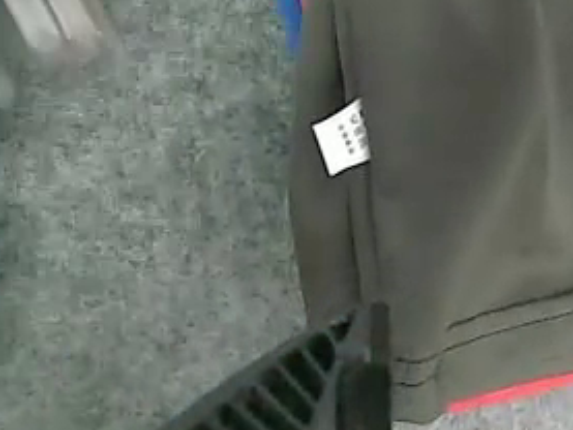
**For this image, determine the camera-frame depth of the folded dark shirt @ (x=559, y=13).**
9.9 inches

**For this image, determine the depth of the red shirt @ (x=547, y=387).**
11.5 inches

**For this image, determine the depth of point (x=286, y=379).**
4.6 inches

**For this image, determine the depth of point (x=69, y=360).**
11.3 inches

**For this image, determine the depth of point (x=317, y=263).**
9.9 inches

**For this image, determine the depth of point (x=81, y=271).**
11.3 inches

